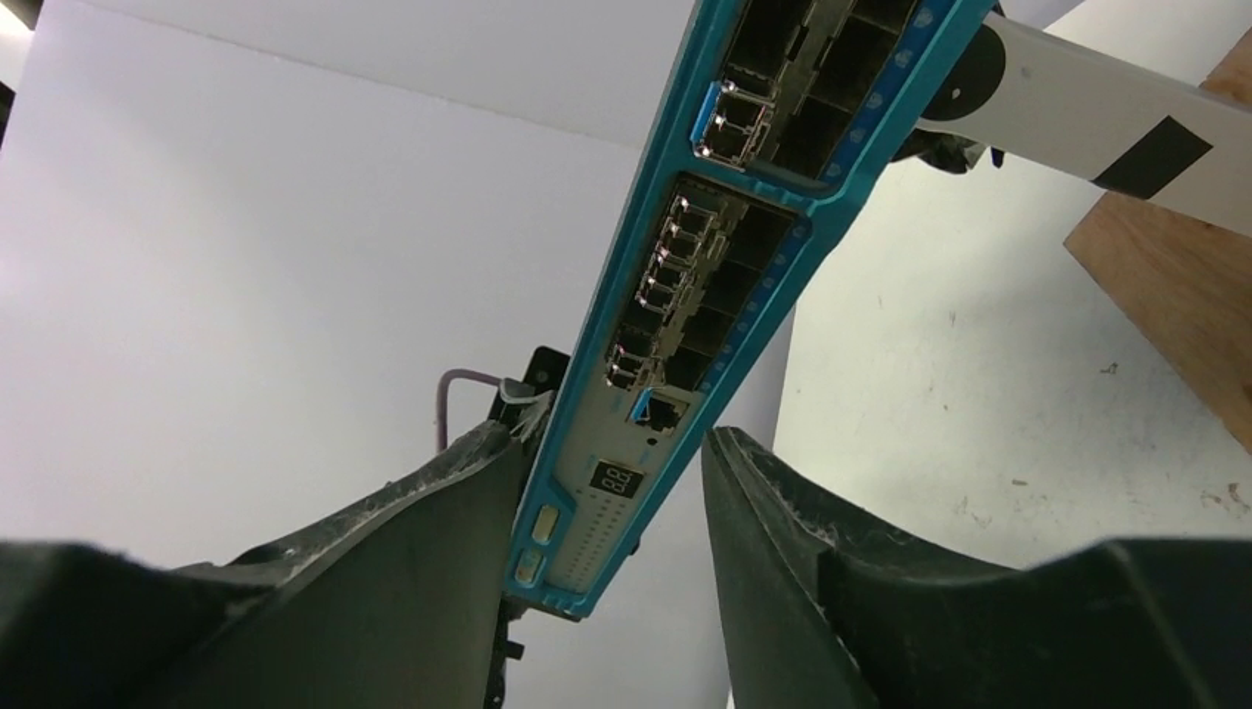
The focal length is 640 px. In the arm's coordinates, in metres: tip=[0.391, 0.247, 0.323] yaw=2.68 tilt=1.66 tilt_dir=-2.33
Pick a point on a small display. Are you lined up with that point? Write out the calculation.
Small display: at (619, 480)
Where the gripper would land if lowered vertically: right of the image
Offset right in the image ~ -0.049 m
Offset up in the image ~ 0.038 m
Image right, in the arm's axes = (cos(yaw), sin(yaw)) = (cos(2.68), sin(2.68)) = (-0.895, 0.445)
Image up, in the arm's axes = (-sin(yaw), cos(yaw)) = (-0.445, -0.895)
Move = offset right * image right + offset up * image up = -0.049 * (-0.895, 0.445) + 0.038 * (-0.445, -0.895) = (0.027, -0.056) m
New position = tip + move = (0.391, 0.247) + (0.027, -0.056) = (0.418, 0.191) m
Length of the move = sqrt(0.027**2 + (-0.056)**2) = 0.062 m
Lined up (within 0.02 m)? 0.062 >= 0.02, so no
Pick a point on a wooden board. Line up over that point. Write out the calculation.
Wooden board: at (1167, 262)
Where the gripper would land if lowered vertically: right of the image
Offset right in the image ~ 0.039 m (measured in the arm's xy plane; from this camera angle, the point appears left of the landing spot)
Offset up in the image ~ 0.202 m
Image right, in the arm's axes = (cos(yaw), sin(yaw)) = (cos(2.68), sin(2.68)) = (-0.895, 0.445)
Image up, in the arm's axes = (-sin(yaw), cos(yaw)) = (-0.445, -0.895)
Move = offset right * image right + offset up * image up = 0.039 * (-0.895, 0.445) + 0.202 * (-0.445, -0.895) = (-0.125, -0.163) m
New position = tip + move = (0.391, 0.247) + (-0.125, -0.163) = (0.266, 0.084) m
Length of the move = sqrt((-0.125)**2 + (-0.163)**2) = 0.205 m
Lined up already (within 0.02 m)? 0.205 >= 0.02, so no
